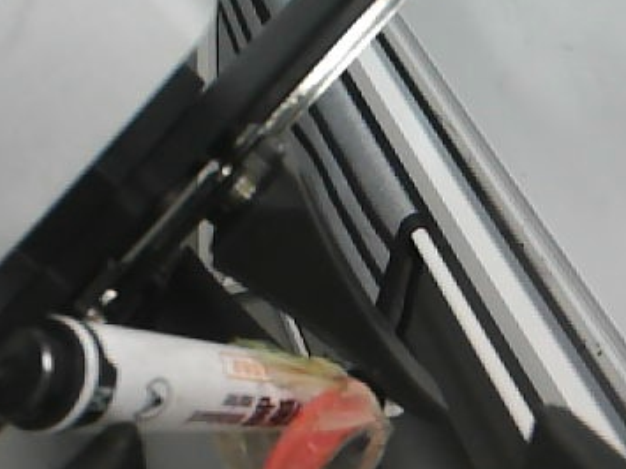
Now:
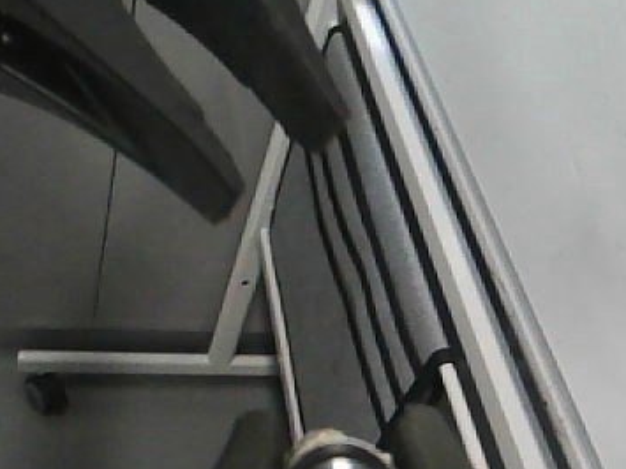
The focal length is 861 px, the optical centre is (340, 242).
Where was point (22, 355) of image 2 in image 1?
hidden
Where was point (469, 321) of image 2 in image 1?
[428, 178]
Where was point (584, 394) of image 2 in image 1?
[562, 224]
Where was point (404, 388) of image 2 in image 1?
[382, 266]
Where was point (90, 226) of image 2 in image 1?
hidden
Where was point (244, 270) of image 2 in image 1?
hidden
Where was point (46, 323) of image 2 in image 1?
hidden
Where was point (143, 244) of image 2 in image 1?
hidden
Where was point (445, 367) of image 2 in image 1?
[417, 234]
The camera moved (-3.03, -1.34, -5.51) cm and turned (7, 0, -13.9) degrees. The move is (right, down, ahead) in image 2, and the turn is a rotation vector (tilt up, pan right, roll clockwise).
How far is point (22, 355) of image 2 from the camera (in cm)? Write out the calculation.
In image 1: hidden, so can't triangulate
Estimated depth ~ 121.2 cm
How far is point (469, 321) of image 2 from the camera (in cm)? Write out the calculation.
In image 1: (428, 178)
Lens distortion: small
Without the rotation = (428, 178) rotated by (-7, 0, 13.9) degrees = (428, 305)
Shift in x = 428 - 469 = -41 px
Pixels from centre = 428 - 340 = 88 px
Depth = (focal length * move right - pixels from centre * move ahead) / shift = (861 * (-3.03) - 88 * (-5.51)) / (-41) = (-2608.83 - (-484.88)) / (-41) = -2123.95 / (-41) = 51.8 cm
